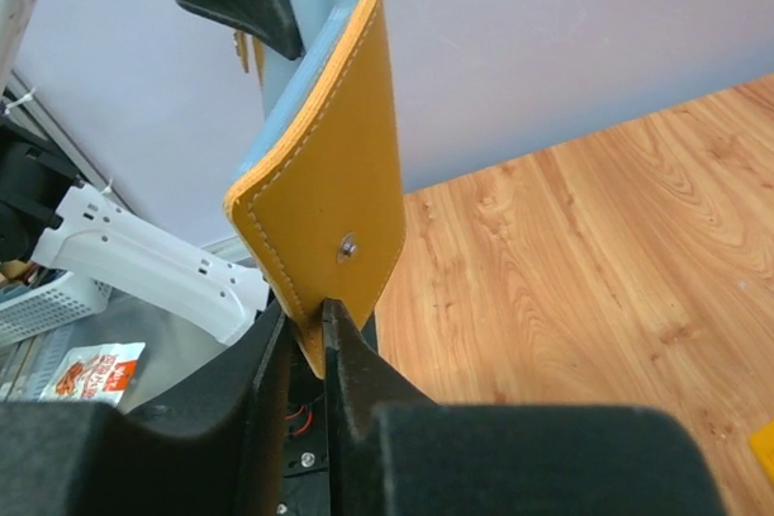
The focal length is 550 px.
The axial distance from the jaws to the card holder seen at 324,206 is 1.1 centimeters.
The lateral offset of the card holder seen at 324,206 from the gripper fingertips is 0.4 centimeters right.
